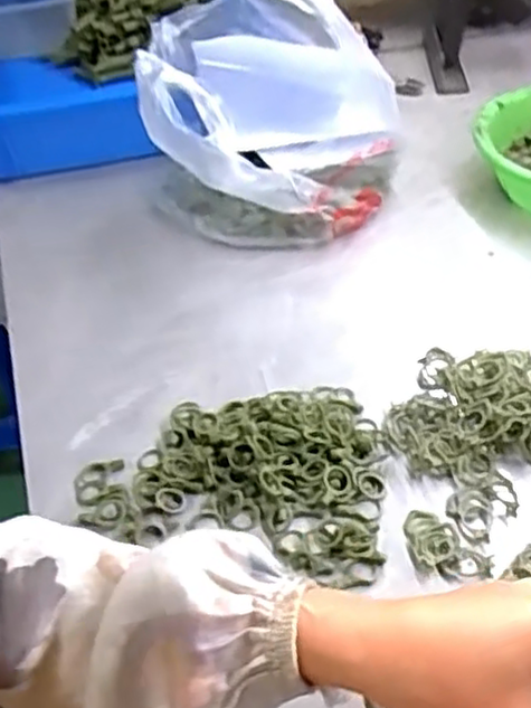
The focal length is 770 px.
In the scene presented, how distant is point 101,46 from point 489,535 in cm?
78.4

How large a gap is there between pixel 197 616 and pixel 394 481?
24.3 centimetres

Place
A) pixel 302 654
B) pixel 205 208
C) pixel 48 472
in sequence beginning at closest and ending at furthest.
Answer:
1. pixel 302 654
2. pixel 48 472
3. pixel 205 208

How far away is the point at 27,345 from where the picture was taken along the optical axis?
25.78 inches

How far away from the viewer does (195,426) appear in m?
0.556

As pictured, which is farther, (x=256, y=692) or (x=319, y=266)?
(x=319, y=266)

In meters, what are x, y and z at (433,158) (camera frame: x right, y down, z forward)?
(0.176, -0.197, 0.809)

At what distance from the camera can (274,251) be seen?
0.716 metres

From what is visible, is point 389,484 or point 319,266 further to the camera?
point 319,266

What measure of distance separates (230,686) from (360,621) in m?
0.058

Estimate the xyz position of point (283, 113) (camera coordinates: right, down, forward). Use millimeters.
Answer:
(22, -224, 779)

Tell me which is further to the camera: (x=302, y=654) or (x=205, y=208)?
(x=205, y=208)

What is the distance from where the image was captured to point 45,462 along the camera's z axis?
558 mm

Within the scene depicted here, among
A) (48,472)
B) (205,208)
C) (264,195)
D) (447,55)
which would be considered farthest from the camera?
(447,55)

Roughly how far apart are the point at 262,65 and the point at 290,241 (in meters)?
0.152

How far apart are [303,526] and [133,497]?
0.116m

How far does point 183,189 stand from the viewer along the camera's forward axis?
746 millimetres

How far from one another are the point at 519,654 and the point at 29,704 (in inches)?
8.02

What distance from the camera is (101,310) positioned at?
2.266 ft

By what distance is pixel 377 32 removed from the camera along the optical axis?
3.317ft

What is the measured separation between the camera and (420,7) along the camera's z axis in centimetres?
101.5

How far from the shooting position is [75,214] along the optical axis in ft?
2.594

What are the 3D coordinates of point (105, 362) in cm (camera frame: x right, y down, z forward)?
(-12.2, 1.1, 63.4)
